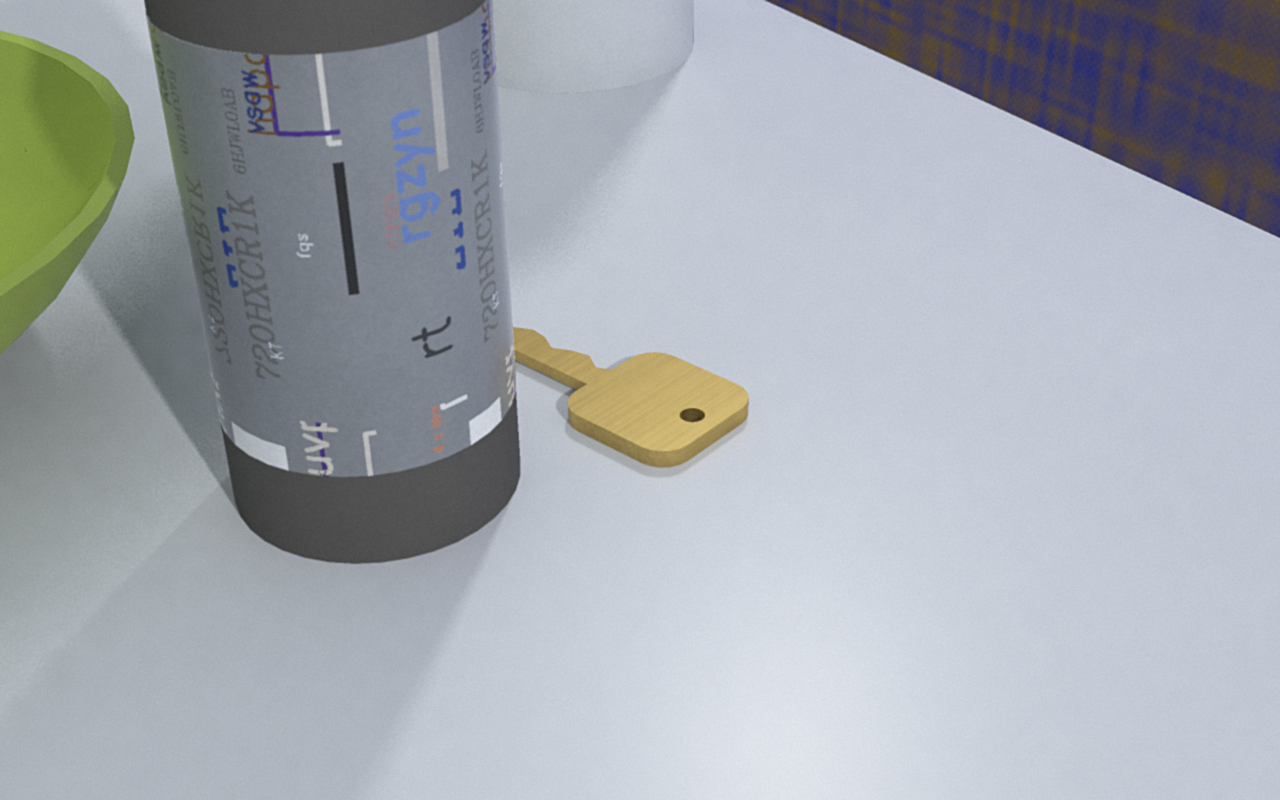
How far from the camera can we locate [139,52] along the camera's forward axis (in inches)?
15.48

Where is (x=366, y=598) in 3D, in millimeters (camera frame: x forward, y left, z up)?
(222, 37, -27)

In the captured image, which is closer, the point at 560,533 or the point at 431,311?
the point at 431,311

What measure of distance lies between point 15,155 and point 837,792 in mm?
193

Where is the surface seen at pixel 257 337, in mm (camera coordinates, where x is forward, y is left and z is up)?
(211, 49, 8)

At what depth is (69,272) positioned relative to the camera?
0.795 feet

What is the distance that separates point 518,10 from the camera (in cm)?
36.0

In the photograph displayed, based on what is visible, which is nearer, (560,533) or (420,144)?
(420,144)

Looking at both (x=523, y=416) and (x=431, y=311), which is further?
(x=523, y=416)

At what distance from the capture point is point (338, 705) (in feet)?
0.671

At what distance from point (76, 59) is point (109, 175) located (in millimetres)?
52

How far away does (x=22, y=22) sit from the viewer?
1.350 ft

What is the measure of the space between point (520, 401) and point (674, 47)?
5.66 inches

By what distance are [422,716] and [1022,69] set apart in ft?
1.046

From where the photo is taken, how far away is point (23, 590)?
22.4 centimetres

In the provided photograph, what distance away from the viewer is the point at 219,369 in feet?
0.724

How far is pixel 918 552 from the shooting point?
0.229 metres

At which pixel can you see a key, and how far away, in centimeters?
(641, 401), 25.7 centimeters
